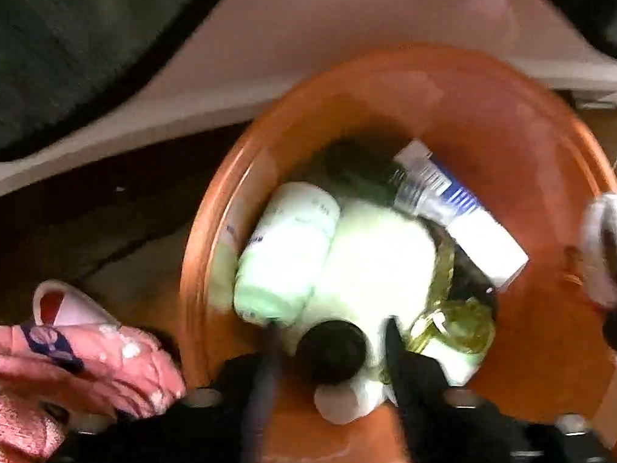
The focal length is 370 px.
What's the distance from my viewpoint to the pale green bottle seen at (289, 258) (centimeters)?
20.1
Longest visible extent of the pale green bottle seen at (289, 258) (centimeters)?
8.6
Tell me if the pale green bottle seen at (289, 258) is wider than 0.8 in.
yes
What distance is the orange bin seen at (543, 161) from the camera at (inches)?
7.4
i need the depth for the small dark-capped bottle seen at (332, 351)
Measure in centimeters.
21.1
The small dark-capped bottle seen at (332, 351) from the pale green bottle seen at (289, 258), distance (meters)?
0.060
